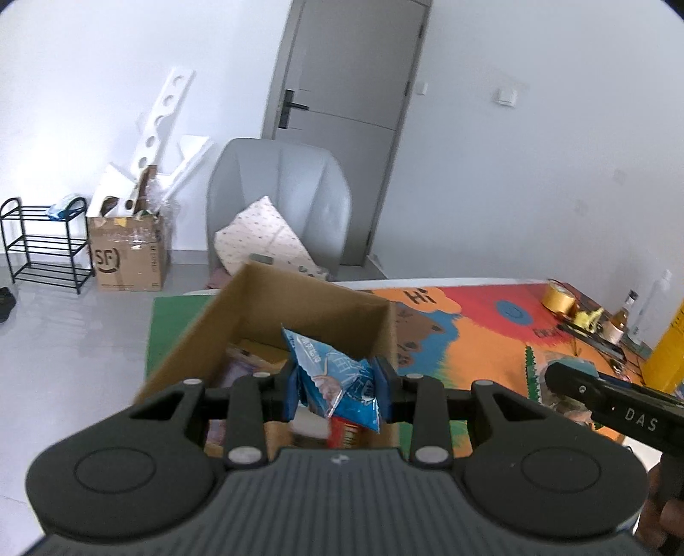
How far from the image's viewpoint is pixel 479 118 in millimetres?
1280

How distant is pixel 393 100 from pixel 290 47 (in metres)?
0.73

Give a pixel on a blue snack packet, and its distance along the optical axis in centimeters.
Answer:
(338, 377), 13.1 centimeters

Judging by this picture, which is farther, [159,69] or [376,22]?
[376,22]

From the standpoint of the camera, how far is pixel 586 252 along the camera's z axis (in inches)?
34.18

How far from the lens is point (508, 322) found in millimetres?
544

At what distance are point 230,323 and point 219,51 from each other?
1.68 meters

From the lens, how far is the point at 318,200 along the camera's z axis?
1.03m

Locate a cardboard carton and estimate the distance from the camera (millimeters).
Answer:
(128, 252), 1348 millimeters

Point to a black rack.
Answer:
(43,244)

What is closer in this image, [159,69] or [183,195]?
[159,69]

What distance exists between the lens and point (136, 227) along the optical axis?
4.269 feet

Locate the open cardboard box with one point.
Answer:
(274, 295)

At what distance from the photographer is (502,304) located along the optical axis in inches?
23.96

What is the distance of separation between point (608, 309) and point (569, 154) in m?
0.58

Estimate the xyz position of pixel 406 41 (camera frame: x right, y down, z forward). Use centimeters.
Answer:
(42.2, -154.8, 154.4)

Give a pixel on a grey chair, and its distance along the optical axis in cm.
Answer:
(282, 201), 101.8 cm

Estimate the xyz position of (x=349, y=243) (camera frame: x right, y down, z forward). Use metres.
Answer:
(0.069, -0.297, 2.216)

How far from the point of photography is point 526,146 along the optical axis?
3.495 feet

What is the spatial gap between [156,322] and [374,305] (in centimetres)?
26.6

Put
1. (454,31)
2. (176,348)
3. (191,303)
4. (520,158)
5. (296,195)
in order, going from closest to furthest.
(176,348) < (191,303) < (296,195) < (520,158) < (454,31)

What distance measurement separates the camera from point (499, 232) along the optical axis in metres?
1.25
